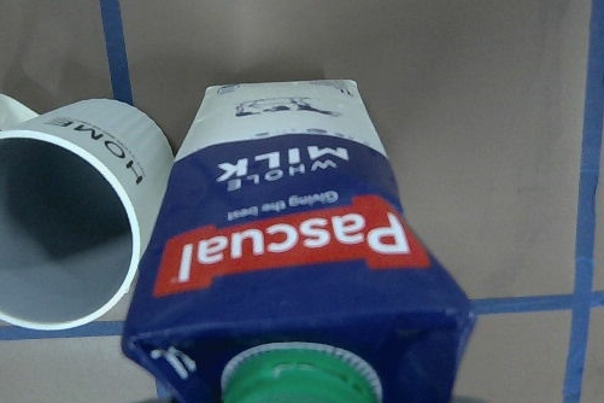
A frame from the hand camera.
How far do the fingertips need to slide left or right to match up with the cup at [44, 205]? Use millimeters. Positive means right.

-118

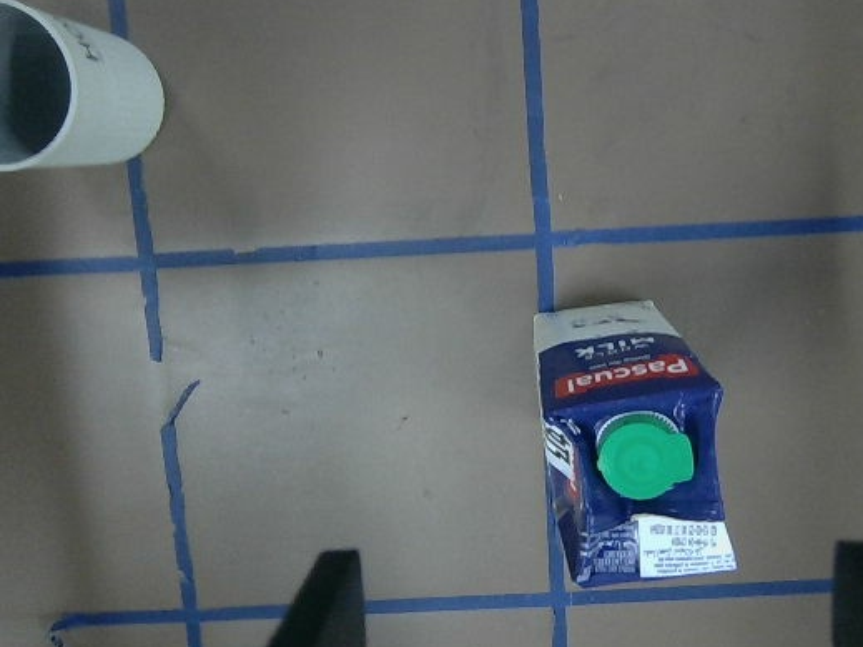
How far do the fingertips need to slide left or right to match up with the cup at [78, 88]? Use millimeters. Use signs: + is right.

-233

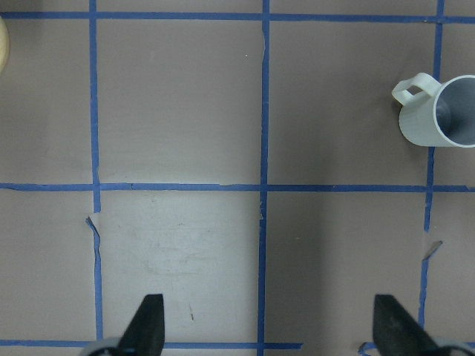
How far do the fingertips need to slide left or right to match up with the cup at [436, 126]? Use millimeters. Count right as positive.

+214

